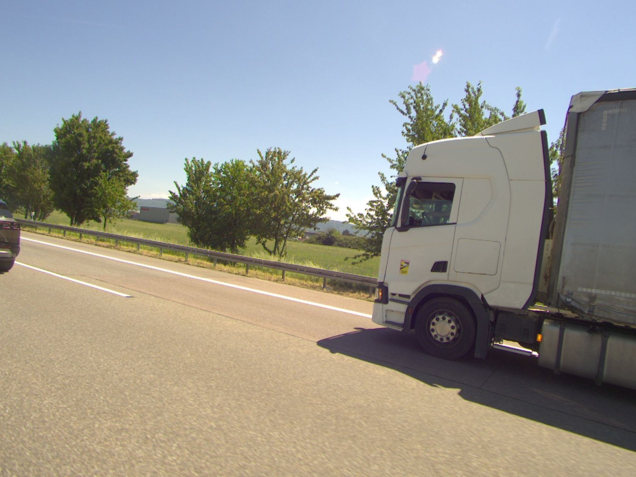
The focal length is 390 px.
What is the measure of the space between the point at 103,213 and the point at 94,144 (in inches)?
246

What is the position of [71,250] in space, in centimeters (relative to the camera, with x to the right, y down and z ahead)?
(-1090, 50, 1770)

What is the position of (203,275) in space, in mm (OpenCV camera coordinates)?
(-4228, 1310, 14653)

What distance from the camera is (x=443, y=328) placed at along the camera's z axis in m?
6.43

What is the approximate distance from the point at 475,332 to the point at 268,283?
981 cm

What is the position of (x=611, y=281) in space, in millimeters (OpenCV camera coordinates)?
(3942, 554, 5138)

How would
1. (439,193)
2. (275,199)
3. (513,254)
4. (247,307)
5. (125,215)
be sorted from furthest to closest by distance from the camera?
(125,215) → (275,199) → (247,307) → (439,193) → (513,254)

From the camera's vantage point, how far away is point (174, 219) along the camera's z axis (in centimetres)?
2589

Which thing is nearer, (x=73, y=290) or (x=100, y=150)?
(x=73, y=290)

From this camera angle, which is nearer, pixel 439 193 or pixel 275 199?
pixel 439 193

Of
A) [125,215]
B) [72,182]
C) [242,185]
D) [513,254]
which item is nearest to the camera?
[513,254]

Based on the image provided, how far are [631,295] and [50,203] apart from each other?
1723 inches

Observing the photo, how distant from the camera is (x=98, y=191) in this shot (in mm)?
34049

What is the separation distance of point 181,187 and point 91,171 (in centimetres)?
1303

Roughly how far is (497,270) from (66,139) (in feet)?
123

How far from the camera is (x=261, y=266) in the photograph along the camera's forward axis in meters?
16.3

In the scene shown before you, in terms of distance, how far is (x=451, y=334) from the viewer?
21.8ft

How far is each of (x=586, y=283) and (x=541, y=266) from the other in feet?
3.43

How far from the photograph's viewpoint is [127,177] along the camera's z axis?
122ft

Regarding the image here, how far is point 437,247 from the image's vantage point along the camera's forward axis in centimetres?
649

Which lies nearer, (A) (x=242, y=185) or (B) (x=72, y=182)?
(A) (x=242, y=185)

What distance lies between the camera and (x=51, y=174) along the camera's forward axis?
114 feet

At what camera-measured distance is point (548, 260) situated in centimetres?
560
